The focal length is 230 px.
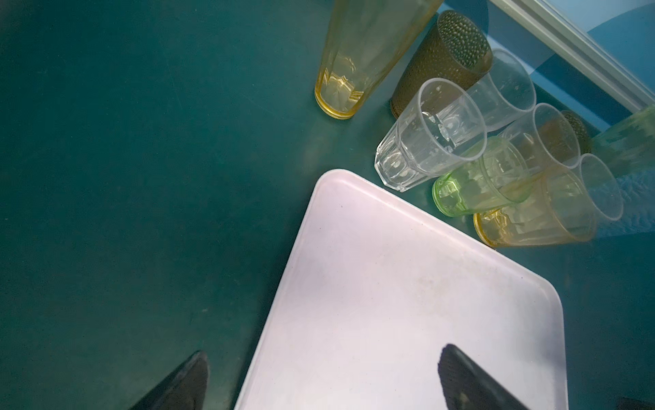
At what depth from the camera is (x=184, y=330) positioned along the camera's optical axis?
0.179 m

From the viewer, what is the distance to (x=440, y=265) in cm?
27.6

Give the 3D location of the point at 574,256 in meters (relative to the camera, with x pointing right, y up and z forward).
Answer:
(0.417, -0.047, 0.378)

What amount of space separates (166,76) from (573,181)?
45.7 centimetres

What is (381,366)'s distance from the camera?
222mm

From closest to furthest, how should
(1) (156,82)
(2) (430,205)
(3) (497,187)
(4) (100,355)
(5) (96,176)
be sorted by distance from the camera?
(4) (100,355) → (5) (96,176) → (1) (156,82) → (3) (497,187) → (2) (430,205)

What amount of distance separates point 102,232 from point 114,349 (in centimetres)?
8.1

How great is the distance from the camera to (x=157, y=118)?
0.210 metres

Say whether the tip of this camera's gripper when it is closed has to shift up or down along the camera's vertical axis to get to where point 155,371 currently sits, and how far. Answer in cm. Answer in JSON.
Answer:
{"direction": "down", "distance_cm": 4.9}

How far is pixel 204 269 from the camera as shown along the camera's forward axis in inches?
7.60

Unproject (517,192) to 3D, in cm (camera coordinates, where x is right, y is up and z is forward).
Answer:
(21.0, 3.3, 24.7)

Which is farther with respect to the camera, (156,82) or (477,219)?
(477,219)

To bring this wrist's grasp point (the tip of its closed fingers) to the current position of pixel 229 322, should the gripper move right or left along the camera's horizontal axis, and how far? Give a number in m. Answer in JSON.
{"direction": "left", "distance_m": 0.077}

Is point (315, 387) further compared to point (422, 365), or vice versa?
point (422, 365)

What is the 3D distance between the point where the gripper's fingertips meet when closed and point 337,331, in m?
0.129

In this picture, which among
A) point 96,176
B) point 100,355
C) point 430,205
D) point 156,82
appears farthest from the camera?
point 430,205

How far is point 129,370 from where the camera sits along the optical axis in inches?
6.39

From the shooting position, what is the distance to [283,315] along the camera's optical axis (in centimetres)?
20.2

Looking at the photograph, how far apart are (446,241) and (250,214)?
237 millimetres

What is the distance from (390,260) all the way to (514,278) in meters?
0.202

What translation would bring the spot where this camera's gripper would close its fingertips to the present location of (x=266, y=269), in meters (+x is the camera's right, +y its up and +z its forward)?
(-0.051, 0.013, 0.115)

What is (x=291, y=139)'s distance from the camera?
0.823 ft

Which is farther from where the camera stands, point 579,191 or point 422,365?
point 579,191

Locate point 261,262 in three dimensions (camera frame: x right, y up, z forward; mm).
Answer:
(-56, -32, 210)

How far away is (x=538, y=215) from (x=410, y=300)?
0.535 ft

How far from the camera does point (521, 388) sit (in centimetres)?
27.3

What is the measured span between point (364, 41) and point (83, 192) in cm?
25.3
